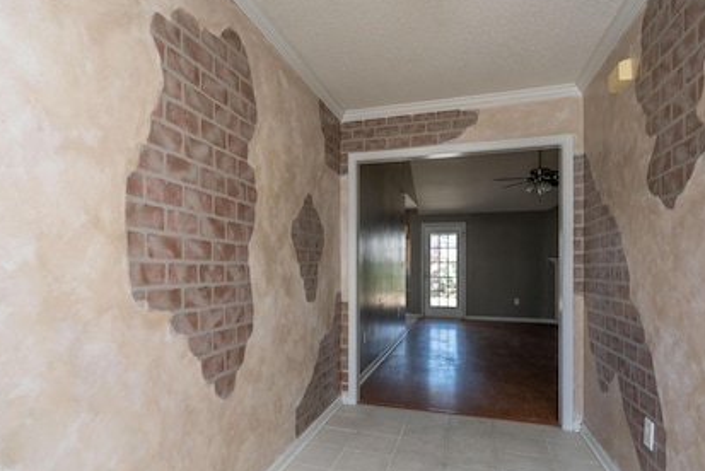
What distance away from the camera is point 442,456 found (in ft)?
8.03

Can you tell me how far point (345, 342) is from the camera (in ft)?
10.8

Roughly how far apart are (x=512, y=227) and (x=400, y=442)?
7282 millimetres

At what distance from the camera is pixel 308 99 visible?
2.73 metres

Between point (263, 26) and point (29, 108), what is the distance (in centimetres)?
143

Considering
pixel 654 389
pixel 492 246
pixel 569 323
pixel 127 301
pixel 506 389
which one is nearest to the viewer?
pixel 127 301

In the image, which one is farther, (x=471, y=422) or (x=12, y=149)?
(x=471, y=422)

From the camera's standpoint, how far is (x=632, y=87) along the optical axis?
2215mm

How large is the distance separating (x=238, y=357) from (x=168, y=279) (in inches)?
23.0

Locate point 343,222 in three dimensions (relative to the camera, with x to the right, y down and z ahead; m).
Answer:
(-0.10, -0.09, 3.35)

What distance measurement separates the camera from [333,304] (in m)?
3.14

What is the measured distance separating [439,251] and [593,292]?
21.8 ft

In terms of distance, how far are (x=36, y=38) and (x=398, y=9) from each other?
62.7 inches

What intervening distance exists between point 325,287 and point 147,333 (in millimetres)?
1771

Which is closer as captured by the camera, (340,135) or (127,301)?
(127,301)

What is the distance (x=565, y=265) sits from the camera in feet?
9.92

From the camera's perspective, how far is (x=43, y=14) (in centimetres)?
98

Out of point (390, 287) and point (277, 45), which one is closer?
point (277, 45)

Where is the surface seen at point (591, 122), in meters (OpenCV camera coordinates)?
(1.47, -0.69, 2.87)

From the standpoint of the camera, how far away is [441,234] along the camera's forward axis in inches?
371

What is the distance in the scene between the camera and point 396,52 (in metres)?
2.50

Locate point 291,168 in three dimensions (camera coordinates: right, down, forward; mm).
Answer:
(-381, -387, 2439)

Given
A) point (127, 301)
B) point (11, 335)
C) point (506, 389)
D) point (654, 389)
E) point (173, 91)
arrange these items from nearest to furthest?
point (11, 335), point (127, 301), point (173, 91), point (654, 389), point (506, 389)
